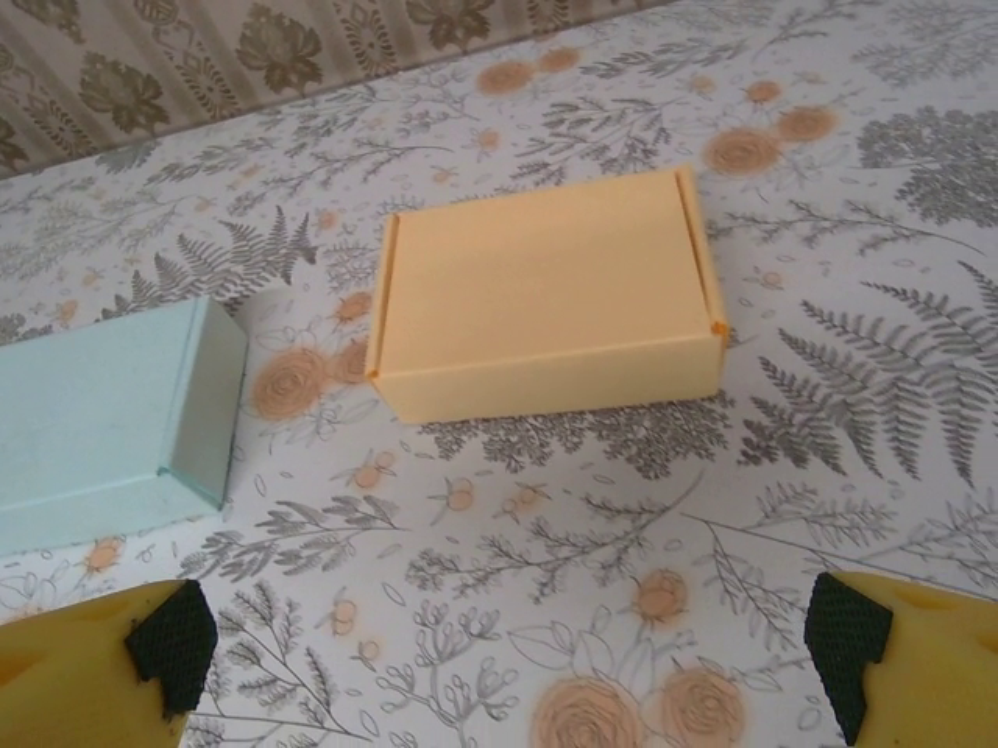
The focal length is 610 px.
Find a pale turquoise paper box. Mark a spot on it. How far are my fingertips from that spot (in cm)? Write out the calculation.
Where the fingertips would meet: at (511, 605), depth: about 9.3 cm
Pale turquoise paper box: at (119, 405), depth: about 28.5 cm
Ahead = object depth - fingertip depth = 28.5 - 9.3 = 19.2 cm
Right of the fingertips: about -18.3 cm
Down from the fingertips: about -2.0 cm
Distance = sqrt(ahead^2 + right^2 + down^2) = sqrt(19.2^2 + (-18.3)^2 + (-2.0)^2) = 26.6 cm
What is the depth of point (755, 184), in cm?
33.0
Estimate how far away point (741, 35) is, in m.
0.40
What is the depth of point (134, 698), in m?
0.07
